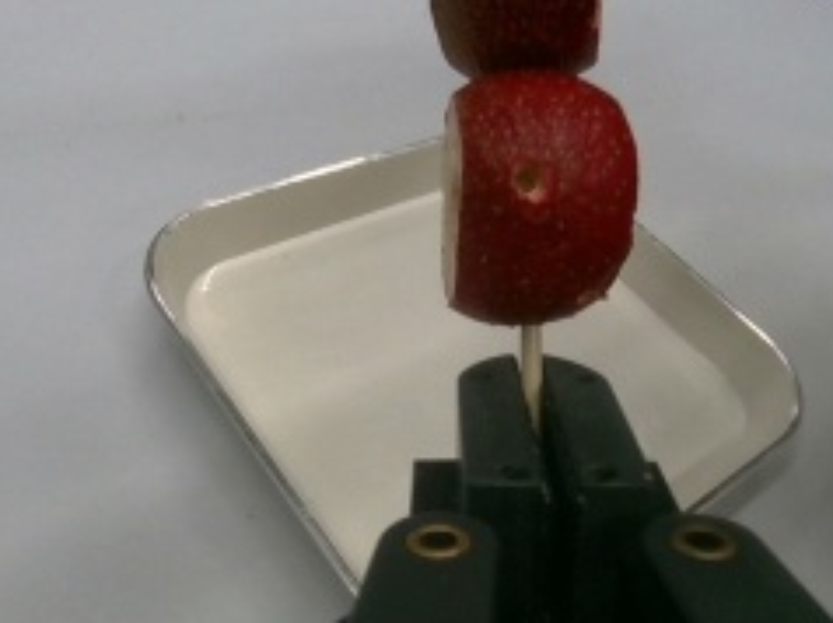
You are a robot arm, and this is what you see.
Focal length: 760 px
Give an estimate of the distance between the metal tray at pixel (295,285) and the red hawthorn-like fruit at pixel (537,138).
About 15.8 cm.

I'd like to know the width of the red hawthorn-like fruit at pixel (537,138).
Around 2.2 cm across.

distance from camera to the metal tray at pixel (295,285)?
Maybe 23.0 cm.

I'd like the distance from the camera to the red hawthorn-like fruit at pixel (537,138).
That's 8.3 cm.

